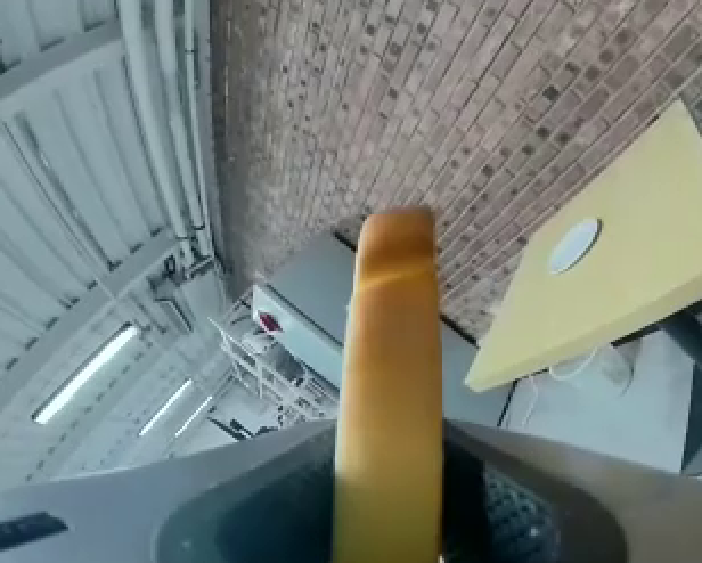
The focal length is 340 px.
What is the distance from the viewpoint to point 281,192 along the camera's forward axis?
222.3 cm

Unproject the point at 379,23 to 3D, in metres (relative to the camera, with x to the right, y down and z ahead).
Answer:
(0.083, -0.926, 1.051)

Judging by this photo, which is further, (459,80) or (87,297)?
(87,297)

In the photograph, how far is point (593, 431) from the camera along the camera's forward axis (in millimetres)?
1137

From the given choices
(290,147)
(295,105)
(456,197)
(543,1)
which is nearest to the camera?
(543,1)

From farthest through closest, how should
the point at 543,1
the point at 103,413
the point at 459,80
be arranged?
the point at 103,413 → the point at 459,80 → the point at 543,1

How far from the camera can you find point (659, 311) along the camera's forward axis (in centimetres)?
33.3

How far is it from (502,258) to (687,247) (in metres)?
1.191

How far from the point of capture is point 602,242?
55.7 cm

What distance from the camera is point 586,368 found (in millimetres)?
1128

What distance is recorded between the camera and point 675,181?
0.410 metres

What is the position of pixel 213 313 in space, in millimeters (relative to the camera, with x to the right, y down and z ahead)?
(-2043, 480, 4995)

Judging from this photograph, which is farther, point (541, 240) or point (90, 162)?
point (90, 162)

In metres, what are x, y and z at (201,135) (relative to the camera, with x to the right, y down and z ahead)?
(-1.011, -0.955, 2.119)

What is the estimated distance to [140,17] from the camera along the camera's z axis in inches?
46.45

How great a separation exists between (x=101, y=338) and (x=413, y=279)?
4.400m

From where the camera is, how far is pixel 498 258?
4.897ft

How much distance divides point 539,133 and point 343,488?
1231mm

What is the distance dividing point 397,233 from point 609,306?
18.76 inches

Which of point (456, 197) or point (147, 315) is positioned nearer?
point (456, 197)

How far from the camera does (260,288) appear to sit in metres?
1.813

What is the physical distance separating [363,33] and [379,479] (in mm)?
1422

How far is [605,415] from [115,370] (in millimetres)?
5255
